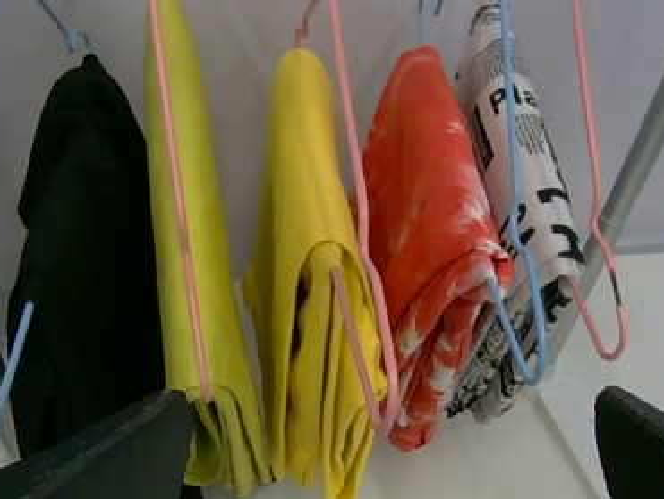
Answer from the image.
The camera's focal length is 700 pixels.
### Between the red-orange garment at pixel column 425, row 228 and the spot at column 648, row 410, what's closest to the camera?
The spot at column 648, row 410 is the nearer one.

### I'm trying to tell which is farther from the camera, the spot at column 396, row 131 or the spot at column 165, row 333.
Looks like the spot at column 396, row 131.

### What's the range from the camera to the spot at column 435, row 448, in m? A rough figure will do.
It's roughly 0.71 m from the lens.

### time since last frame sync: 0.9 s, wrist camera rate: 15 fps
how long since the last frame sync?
0.9 s

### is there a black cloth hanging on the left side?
yes, at the far left

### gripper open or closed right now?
The gripper is open, with its dark fingers far apart at the left and right edges.

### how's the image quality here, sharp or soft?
a bit soft and grainy

